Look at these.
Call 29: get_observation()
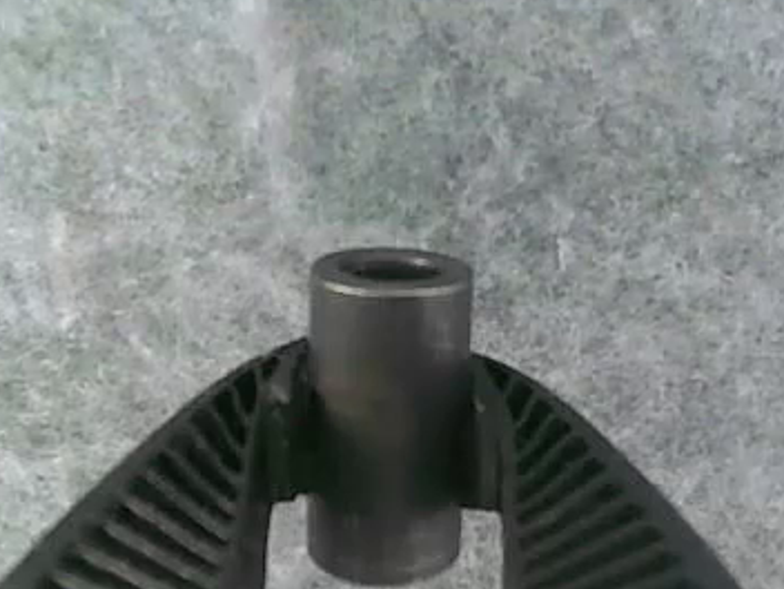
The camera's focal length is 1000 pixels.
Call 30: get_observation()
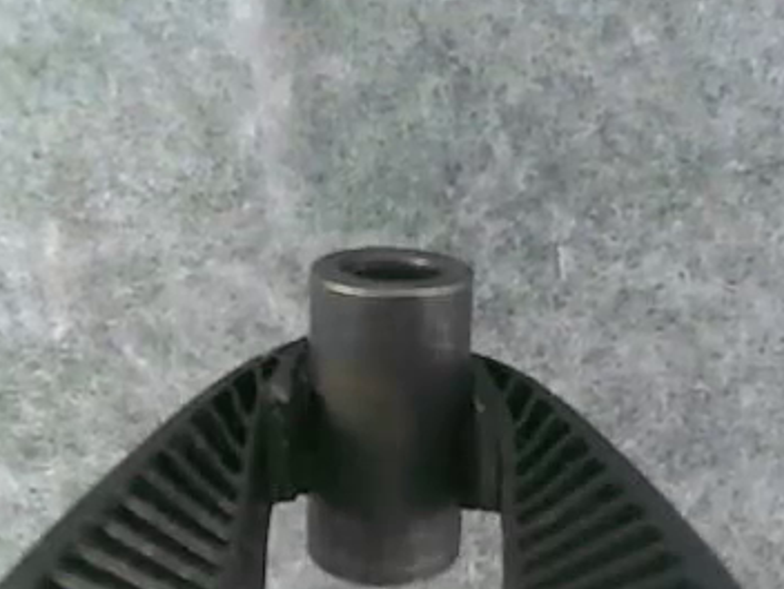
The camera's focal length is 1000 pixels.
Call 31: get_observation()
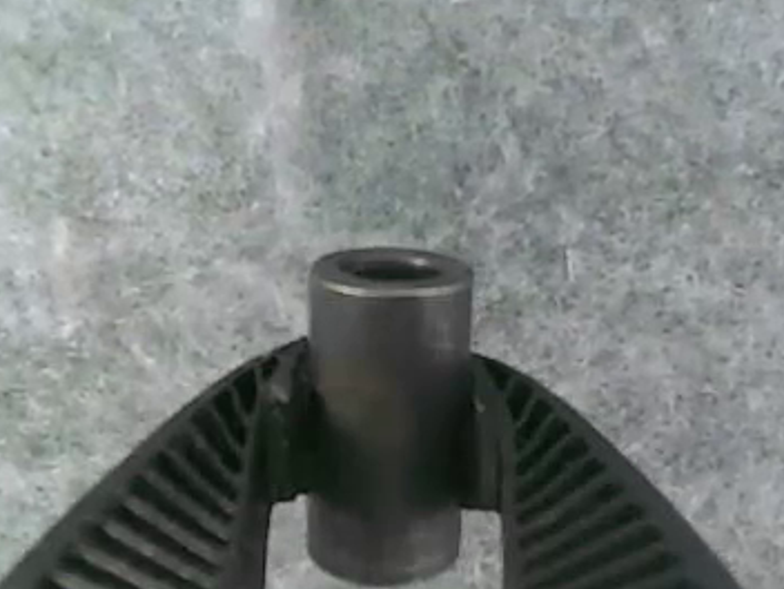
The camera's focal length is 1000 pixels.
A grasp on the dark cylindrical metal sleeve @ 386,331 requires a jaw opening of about 1.9 centimeters.
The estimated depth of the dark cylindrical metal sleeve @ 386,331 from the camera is 11.6 centimeters.
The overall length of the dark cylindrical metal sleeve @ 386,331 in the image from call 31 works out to 4.2 centimeters.
